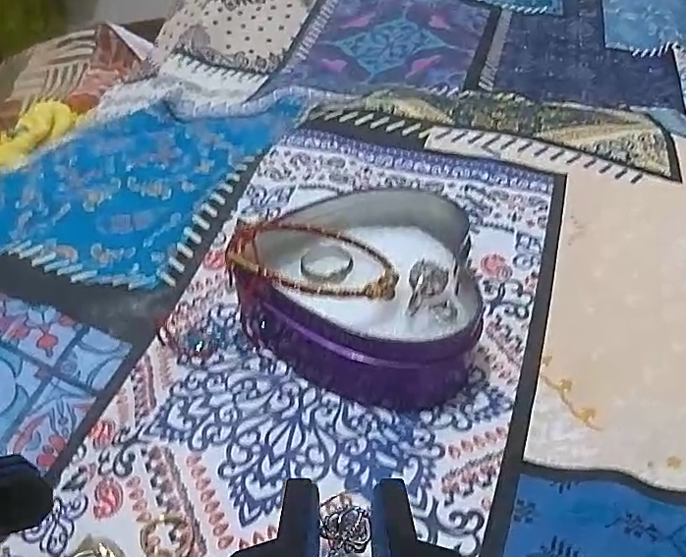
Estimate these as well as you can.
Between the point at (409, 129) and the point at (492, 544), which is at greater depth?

The point at (409, 129).

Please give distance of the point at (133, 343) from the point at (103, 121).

42.7 cm.

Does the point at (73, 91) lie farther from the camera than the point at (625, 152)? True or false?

True.

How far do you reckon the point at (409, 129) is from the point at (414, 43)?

27.3 cm.

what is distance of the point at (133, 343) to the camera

26.8 cm.

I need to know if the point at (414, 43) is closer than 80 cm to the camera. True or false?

True.

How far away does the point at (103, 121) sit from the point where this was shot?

60.8 cm.

